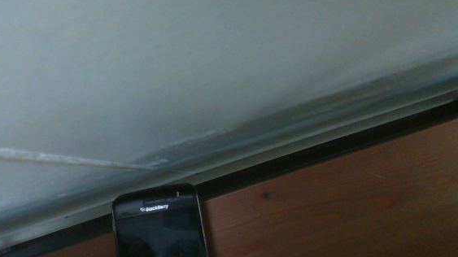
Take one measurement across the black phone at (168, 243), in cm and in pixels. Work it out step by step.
True span ≈ 5.8 cm
Edge pixels: (118, 252), (203, 237)
Span in the image = √((203 − 118)² + (252 − 237)²) = 86 px
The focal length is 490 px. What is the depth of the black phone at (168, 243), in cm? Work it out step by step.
Distance from the camera = focal length × true span ÷ span in the image = 490 × 5.8 ÷ 86 = 33.0 cm
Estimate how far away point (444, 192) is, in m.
0.348
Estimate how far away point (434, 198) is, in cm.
34.8
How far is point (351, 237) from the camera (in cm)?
34.5
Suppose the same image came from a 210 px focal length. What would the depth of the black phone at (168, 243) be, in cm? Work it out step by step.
Distance from the camera = focal length × true span ÷ span in the image = 210 × 5.8 ÷ 86 = 14.2 cm
